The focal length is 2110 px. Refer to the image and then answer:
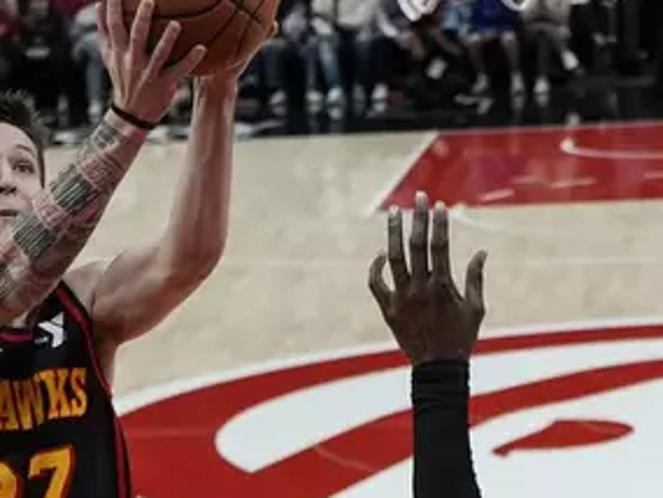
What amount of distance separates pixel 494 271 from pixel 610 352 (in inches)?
82.6

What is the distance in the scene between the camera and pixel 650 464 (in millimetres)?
8036

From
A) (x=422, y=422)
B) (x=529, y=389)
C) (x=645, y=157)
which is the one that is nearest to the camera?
(x=422, y=422)

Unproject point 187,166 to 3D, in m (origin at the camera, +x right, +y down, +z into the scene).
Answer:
(-0.26, -0.15, 3.80)

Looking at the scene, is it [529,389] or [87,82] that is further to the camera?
[87,82]

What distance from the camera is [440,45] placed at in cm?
1911

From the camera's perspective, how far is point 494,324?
10484mm

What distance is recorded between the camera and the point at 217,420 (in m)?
8.98

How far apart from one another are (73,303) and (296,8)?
15.7 metres

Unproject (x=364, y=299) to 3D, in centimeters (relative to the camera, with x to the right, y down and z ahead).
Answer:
(17, 27, 1121)

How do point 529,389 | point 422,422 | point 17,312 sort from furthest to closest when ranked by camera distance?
point 529,389, point 17,312, point 422,422

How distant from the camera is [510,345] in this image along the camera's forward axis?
9.99 m

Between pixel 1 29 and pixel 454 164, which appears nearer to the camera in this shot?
pixel 454 164

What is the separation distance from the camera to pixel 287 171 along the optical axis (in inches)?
622

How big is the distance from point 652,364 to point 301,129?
29.5 feet

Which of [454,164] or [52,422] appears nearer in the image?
[52,422]

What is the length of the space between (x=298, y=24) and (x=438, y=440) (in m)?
16.8

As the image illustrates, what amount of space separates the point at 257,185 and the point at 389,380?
231 inches

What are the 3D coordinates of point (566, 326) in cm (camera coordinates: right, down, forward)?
(115, 38, 1029)

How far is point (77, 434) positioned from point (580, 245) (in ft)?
29.1

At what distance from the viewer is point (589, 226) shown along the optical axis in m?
12.8

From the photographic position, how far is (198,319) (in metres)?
11.0

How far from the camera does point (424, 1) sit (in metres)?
6.93
